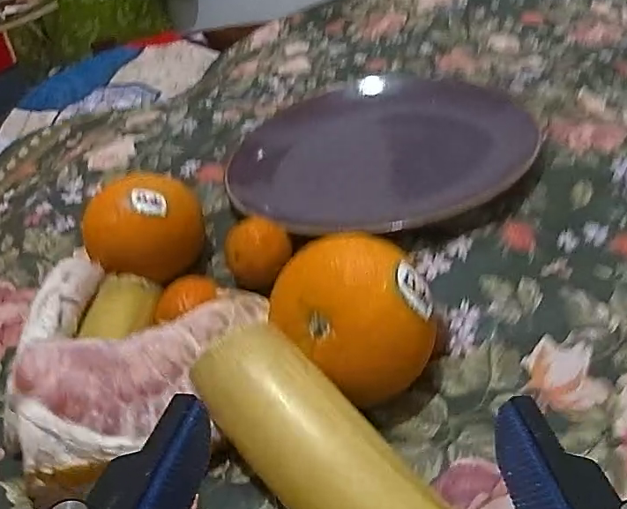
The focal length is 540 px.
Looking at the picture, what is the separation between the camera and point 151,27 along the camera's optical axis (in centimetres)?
169.5

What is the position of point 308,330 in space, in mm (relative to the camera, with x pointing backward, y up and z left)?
(-184, -26, 2)

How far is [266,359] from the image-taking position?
0.162m

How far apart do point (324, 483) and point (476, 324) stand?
0.109 meters

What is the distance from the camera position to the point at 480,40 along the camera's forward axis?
541 mm

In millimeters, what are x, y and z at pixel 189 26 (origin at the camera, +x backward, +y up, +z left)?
(-1801, 812, 451)

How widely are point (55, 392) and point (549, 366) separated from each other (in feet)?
0.592

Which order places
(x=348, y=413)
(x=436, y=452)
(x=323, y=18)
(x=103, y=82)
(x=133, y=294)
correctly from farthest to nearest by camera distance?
(x=103, y=82) → (x=323, y=18) → (x=133, y=294) → (x=436, y=452) → (x=348, y=413)

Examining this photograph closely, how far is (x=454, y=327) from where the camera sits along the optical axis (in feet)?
0.724

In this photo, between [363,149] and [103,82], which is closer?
[363,149]

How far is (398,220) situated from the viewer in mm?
265

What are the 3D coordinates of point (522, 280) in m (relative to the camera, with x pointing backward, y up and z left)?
(-0.231, -0.011, -0.093)

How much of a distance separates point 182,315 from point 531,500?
0.547ft

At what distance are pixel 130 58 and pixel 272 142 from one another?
0.896m

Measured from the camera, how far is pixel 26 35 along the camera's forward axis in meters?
1.479

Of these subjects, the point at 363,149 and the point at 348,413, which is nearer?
the point at 348,413

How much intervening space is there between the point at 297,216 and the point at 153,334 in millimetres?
124

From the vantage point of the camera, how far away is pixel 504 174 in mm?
276

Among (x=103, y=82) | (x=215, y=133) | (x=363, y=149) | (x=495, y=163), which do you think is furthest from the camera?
(x=103, y=82)

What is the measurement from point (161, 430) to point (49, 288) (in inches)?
5.85

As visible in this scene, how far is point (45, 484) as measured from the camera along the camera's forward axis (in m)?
0.158

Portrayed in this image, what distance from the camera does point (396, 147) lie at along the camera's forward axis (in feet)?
1.121
